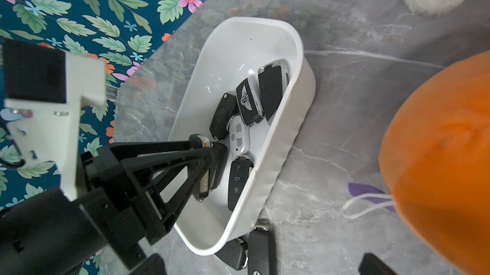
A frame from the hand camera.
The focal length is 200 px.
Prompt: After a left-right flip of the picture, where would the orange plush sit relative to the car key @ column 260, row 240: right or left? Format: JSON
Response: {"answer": "left"}

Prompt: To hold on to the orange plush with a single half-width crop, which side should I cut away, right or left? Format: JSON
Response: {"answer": "left"}

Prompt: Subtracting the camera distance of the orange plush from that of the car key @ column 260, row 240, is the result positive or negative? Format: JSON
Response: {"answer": "positive"}

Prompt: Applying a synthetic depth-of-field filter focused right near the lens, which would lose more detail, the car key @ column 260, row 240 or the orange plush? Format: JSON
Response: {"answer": "the car key"}

